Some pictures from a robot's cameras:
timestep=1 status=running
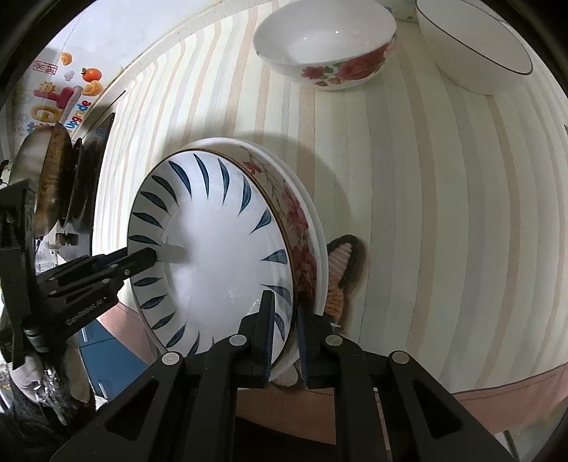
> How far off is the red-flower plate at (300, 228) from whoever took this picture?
0.116 metres
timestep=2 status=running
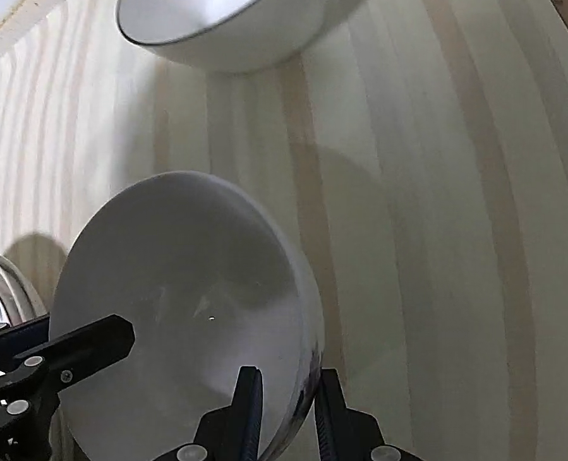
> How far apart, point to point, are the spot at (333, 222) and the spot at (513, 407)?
0.111 metres
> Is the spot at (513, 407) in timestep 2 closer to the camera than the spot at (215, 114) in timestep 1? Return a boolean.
true
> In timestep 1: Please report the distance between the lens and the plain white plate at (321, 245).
0.120 metres
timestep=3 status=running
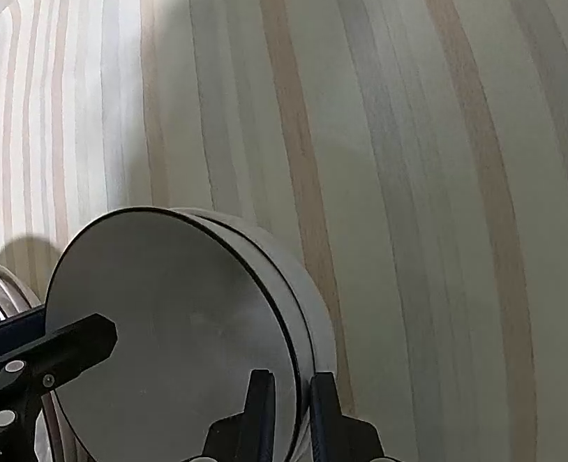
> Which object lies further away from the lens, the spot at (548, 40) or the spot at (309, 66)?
the spot at (309, 66)
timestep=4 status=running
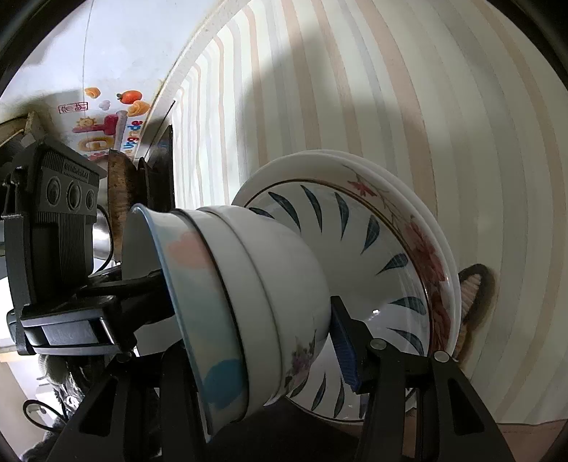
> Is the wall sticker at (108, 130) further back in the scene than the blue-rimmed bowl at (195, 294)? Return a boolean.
true
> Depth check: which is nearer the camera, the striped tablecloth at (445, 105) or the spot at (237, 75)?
the striped tablecloth at (445, 105)
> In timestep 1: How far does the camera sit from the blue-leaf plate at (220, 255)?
0.152 metres
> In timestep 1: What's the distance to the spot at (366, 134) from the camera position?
0.135 metres
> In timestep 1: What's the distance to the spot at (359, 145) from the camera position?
0.137 metres
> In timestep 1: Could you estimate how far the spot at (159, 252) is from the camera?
0.172 metres
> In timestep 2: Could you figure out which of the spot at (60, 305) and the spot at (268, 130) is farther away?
the spot at (268, 130)
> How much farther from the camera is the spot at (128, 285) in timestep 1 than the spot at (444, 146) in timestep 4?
0.164 metres
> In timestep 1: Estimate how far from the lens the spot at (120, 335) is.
0.280 metres
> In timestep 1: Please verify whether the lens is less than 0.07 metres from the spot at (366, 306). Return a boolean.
false
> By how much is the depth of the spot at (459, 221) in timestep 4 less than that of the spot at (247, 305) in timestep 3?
0.065 metres
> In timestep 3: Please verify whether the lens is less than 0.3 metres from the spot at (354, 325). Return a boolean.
true
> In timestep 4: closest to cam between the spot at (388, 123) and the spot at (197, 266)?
the spot at (197, 266)
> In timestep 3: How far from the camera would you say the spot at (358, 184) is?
0.183 metres
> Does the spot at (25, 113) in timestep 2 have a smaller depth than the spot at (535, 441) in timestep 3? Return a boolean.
false
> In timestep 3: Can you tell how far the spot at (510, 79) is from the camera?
0.157 metres
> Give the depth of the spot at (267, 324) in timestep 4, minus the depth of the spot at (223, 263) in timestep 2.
-0.083 metres
